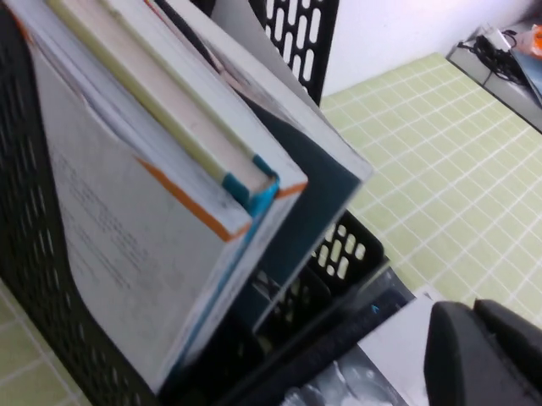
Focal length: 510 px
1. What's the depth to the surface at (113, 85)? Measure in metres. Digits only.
0.217
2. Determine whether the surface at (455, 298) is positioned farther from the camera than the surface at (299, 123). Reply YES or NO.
YES.
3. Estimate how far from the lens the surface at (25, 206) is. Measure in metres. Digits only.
0.336
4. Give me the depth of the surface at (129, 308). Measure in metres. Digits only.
0.293
